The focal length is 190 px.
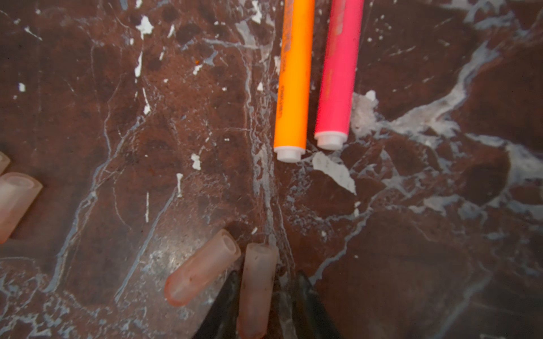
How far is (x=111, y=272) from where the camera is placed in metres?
0.105

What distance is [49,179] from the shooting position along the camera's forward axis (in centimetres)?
11.1

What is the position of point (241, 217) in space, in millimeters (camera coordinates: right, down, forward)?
(-12, 23, 102)

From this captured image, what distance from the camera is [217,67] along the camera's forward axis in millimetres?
108

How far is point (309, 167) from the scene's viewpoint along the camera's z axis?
10.1 cm

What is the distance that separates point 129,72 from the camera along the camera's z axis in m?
0.111

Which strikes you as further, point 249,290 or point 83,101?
point 83,101

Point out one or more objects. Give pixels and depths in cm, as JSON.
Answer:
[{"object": "pen cap", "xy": [257, 290], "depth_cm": 9.0}]

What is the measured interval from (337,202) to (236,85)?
3.17 inches

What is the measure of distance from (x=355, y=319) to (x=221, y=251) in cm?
7.4

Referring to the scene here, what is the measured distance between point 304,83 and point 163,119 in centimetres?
7.9

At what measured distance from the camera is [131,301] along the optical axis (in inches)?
4.07

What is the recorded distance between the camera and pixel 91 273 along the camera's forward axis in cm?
10.6

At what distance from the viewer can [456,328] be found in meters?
0.091

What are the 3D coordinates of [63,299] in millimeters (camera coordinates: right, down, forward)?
(-112, 67, 106)

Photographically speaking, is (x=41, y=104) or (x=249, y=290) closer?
(x=249, y=290)
